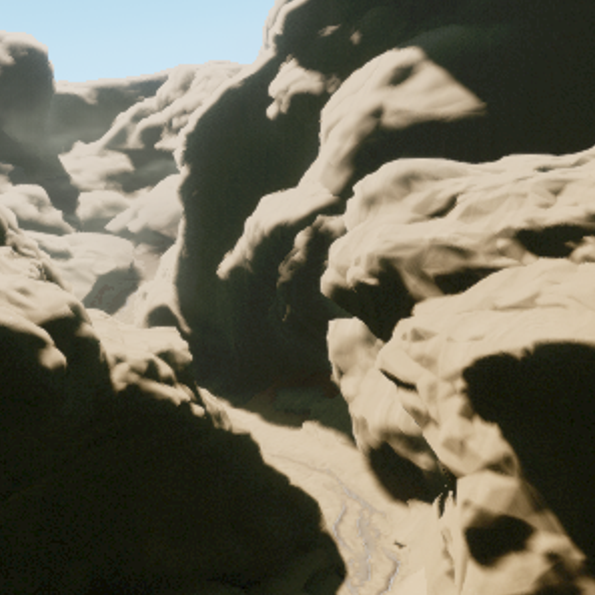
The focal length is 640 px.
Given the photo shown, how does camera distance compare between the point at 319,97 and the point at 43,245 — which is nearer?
the point at 319,97

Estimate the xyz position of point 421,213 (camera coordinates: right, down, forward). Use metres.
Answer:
(3.70, -2.74, 21.06)

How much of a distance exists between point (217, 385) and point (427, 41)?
23.0 meters

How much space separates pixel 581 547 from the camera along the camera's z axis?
1369 centimetres

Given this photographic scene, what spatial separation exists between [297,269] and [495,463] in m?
18.4

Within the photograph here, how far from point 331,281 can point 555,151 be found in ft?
42.0

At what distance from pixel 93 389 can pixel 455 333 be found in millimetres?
8571

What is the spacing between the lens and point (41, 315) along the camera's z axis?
12.2m

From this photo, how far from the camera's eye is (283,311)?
33.6 meters

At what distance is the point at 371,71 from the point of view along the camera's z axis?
33.2 m

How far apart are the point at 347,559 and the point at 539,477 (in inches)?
338

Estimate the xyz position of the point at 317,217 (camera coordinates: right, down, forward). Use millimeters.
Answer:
(789, -3998, 31677)

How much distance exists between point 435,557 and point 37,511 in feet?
31.1

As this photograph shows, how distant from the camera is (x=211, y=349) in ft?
139

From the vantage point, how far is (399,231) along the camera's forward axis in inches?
793

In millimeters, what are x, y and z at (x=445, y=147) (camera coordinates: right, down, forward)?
(6287, -6763, 29535)

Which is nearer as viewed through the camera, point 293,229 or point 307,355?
point 293,229

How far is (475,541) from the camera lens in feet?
46.7

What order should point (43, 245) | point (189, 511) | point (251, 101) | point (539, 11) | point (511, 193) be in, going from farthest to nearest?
point (43, 245) > point (251, 101) > point (539, 11) > point (511, 193) > point (189, 511)

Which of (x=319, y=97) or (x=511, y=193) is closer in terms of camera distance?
(x=511, y=193)

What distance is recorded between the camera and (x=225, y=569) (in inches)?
697

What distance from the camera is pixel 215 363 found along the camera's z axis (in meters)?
43.0

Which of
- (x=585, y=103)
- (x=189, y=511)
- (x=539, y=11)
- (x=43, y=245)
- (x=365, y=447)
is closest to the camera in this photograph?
(x=189, y=511)
